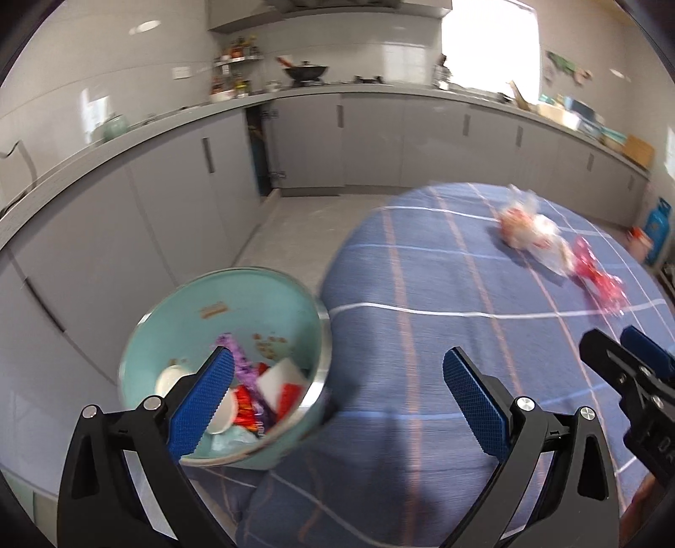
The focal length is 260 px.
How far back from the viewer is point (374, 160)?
5.219ft

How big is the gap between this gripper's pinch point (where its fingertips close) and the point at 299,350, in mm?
218

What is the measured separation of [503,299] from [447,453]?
0.546ft

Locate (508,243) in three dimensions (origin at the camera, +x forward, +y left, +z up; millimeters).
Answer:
(286, -221, 44)

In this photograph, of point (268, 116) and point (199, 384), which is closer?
point (199, 384)

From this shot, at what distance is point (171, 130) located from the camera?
1.959 feet

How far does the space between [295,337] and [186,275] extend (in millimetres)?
677

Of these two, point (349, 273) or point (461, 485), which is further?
point (349, 273)

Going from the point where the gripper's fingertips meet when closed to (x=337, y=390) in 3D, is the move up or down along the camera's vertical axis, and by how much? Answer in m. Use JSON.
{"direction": "down", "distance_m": 0.041}

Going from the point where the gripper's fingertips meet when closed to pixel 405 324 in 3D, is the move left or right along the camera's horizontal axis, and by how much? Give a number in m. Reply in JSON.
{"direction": "right", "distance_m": 0.052}

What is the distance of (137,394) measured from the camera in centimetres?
18.4

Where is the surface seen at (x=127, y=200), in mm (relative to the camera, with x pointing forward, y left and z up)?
(489, 548, 199)

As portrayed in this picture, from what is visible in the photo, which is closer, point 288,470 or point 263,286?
point 288,470

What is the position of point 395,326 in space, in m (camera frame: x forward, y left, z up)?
(0.192, -0.043, -0.038)

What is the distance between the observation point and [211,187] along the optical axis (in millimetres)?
899

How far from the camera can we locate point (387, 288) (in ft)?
0.74

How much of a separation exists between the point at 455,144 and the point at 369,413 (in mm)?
1768

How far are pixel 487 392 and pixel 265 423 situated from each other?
0.30m

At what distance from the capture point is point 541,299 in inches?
8.56

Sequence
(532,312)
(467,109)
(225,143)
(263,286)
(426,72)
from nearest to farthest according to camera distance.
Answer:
(532,312) → (263,286) → (225,143) → (467,109) → (426,72)

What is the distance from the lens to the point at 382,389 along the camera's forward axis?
0.488ft

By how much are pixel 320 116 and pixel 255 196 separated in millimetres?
663

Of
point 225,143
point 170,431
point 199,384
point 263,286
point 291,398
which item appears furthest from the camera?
point 225,143

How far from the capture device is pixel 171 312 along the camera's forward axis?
267 mm

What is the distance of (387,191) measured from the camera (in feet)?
5.69

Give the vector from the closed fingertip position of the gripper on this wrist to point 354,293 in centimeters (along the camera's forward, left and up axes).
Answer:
(9.2, -1.4, 2.1)

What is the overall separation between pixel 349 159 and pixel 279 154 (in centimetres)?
48.2
